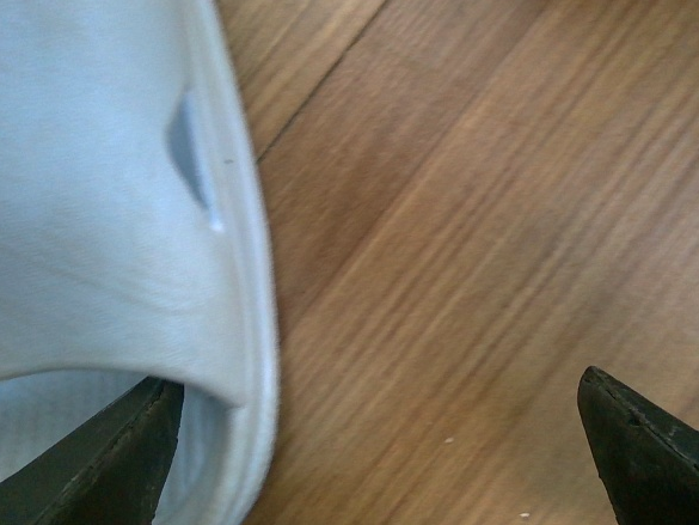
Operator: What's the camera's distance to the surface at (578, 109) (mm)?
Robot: It's roughly 124 millimetres from the lens.
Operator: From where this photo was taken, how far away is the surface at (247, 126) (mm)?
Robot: Around 127 millimetres.
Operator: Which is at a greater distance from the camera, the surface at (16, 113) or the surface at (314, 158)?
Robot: That's the surface at (314, 158).
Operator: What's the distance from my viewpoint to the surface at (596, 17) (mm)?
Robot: It's 126 millimetres away.
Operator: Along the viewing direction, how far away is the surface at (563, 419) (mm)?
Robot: Somewhere near 115 millimetres.
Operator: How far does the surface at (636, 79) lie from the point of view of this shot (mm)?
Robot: Maybe 124 millimetres.
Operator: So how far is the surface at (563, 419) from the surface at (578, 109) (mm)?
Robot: About 78 millimetres, straight-line.
